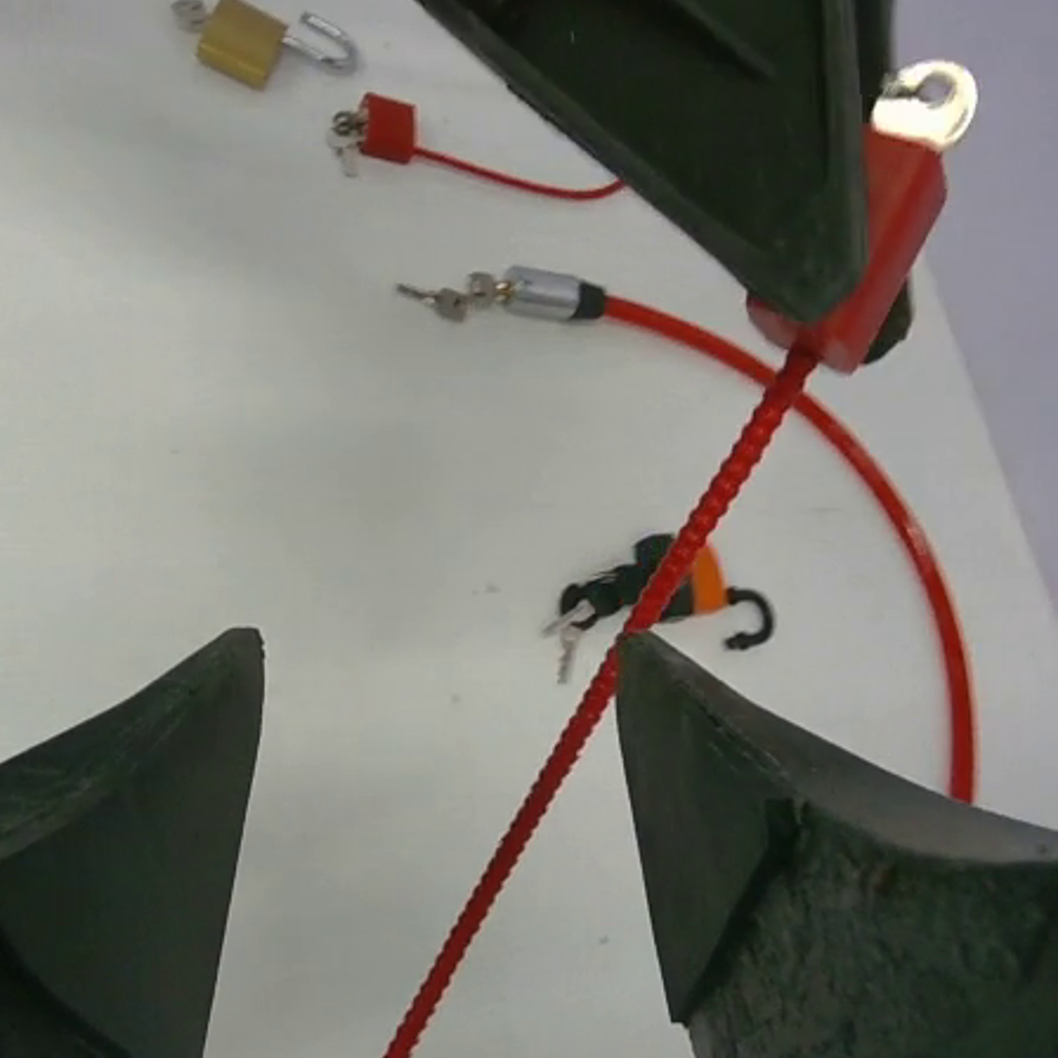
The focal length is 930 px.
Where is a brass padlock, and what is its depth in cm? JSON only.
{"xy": [242, 43], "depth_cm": 50.5}
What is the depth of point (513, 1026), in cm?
39.2
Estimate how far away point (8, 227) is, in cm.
43.1
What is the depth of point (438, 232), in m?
0.534
